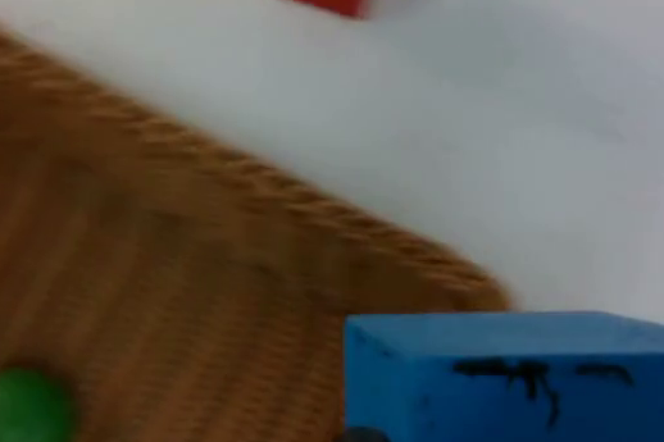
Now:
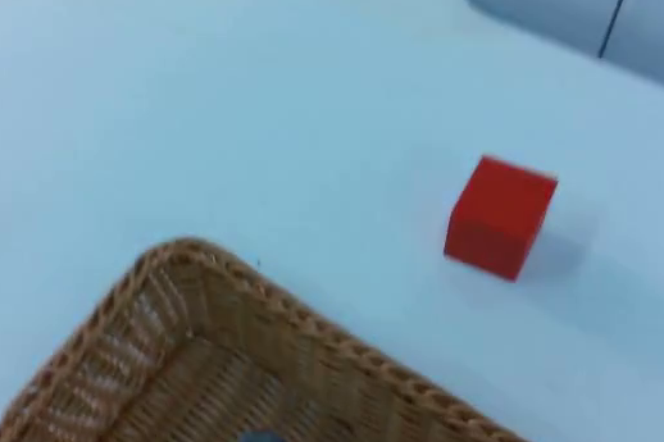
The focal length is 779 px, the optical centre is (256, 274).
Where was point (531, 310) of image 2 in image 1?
[390, 53]
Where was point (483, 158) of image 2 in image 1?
out of view
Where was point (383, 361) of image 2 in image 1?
[205, 142]
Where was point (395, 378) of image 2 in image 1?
[222, 161]
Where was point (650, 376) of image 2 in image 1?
[525, 118]
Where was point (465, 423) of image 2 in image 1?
[313, 208]
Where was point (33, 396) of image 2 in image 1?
out of view
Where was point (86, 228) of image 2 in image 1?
out of view
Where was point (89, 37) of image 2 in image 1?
out of view
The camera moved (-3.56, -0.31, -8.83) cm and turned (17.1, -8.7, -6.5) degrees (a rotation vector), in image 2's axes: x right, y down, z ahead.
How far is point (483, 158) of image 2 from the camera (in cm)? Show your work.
Same point in image 1: out of view, so can't triangulate
Depth ≈ 48.4 cm
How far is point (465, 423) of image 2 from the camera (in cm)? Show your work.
Same point in image 1: (313, 208)
Lens distortion: small
Without the rotation = (313, 208) rotated by (-17.1, 8.7, 6.5) degrees = (431, 459)
Parallax in y = 459 - 423 = 36 px
Pixels from centre = 459 - 274 = 185 px
Depth = (focal length × move down - pixels from centre × move ahead) / parallax = (779 × (-0.31) - 185 × (-8.83)) / 36 = (-241.49 - (-1633.55)) / 36 = 1392.06 / 36 = 38.7 cm
